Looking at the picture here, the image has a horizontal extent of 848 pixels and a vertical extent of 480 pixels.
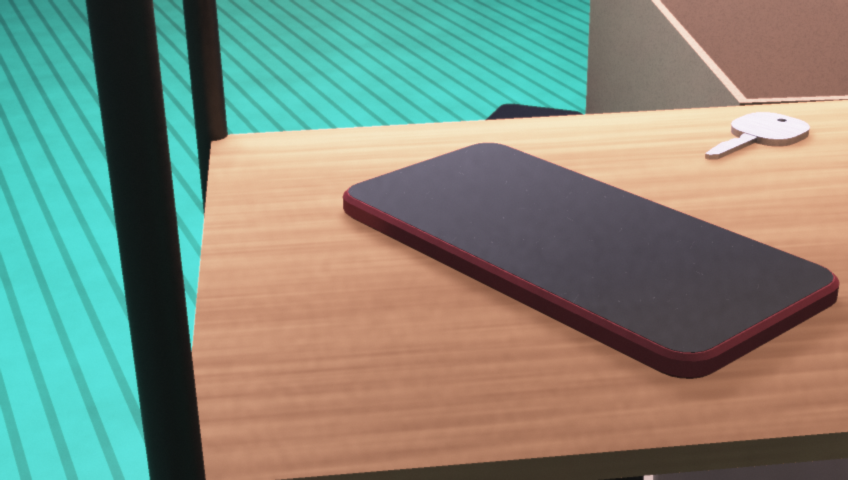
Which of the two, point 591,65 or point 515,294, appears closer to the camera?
point 515,294

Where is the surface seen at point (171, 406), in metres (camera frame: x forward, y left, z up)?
(0.286, 0.057, -0.038)

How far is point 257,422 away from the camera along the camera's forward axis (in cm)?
32.8

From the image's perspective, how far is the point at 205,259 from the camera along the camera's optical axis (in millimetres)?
415

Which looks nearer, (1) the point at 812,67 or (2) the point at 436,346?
(2) the point at 436,346

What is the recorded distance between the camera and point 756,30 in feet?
3.31

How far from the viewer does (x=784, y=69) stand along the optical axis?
40.36 inches

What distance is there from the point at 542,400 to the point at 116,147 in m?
0.14

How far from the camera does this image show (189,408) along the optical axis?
289 mm

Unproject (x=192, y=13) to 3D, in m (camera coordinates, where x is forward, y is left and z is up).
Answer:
(0.491, 0.091, 0.089)

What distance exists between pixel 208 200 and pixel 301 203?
1.36 inches

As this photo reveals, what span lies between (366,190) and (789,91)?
26.74 inches

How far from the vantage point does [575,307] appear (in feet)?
1.20

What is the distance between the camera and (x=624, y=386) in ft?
1.12

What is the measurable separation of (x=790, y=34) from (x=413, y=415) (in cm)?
77.5

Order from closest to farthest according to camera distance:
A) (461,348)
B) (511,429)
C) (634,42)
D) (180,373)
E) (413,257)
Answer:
(180,373) → (511,429) → (461,348) → (413,257) → (634,42)

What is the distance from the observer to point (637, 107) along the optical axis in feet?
2.76

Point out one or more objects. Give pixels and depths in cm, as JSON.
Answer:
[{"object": "phone", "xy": [596, 256], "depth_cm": 39.4}]
